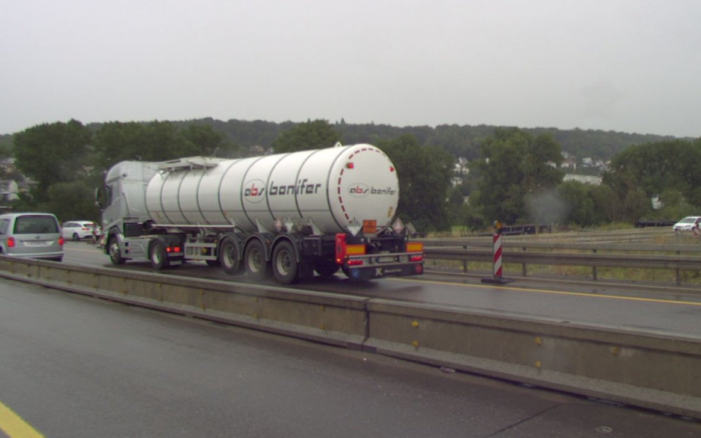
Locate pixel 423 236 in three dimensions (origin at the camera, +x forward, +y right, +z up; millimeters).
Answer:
(13925, 1717, -393)

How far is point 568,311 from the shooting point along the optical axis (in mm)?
9484

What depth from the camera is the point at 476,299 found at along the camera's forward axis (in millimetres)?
11300

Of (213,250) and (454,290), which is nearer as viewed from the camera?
(454,290)

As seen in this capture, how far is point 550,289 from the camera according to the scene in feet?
43.8

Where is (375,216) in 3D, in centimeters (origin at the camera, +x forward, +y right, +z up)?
(1345, 58, 6)

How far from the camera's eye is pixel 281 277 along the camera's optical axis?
1519cm

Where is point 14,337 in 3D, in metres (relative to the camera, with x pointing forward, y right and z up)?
(8.61, -4.38, -1.53)

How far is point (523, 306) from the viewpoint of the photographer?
1014 cm

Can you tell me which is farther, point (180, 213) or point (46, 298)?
point (180, 213)

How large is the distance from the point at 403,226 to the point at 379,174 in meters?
1.27

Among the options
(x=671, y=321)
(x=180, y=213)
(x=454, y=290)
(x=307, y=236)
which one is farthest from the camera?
(x=180, y=213)

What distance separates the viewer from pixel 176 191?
19535 millimetres

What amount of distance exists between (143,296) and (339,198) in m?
4.47

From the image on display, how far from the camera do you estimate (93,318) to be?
1010 cm

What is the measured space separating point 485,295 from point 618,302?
8.42ft

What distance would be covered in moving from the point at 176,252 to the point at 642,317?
14386mm

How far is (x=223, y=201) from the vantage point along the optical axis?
17.4 meters

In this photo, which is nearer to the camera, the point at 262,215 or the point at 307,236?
the point at 307,236

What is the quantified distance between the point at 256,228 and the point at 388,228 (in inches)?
204

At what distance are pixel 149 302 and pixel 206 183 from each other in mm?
7765

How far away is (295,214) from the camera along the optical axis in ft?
49.3

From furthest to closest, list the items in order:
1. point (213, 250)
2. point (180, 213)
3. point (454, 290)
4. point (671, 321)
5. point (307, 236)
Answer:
point (180, 213)
point (213, 250)
point (307, 236)
point (454, 290)
point (671, 321)
